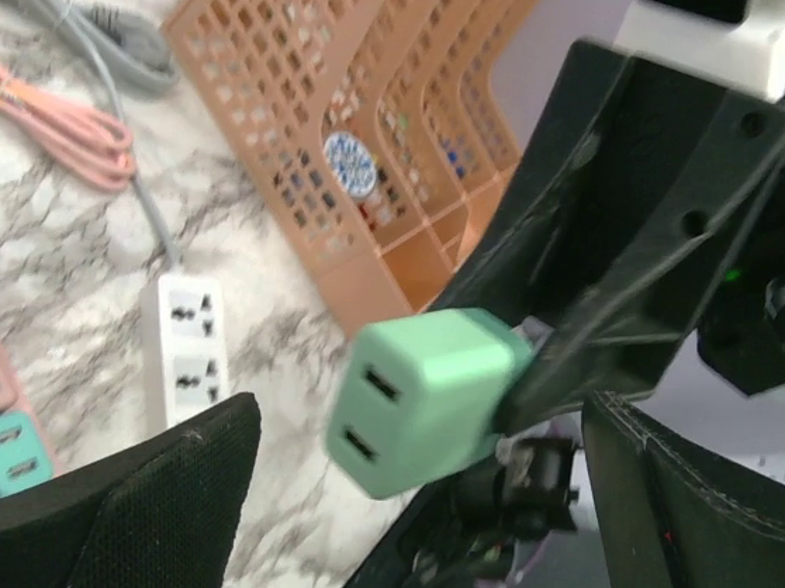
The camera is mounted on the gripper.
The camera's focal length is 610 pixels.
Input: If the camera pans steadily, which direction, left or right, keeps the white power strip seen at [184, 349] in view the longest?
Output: Left.
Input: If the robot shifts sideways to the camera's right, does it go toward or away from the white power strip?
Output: Away from.
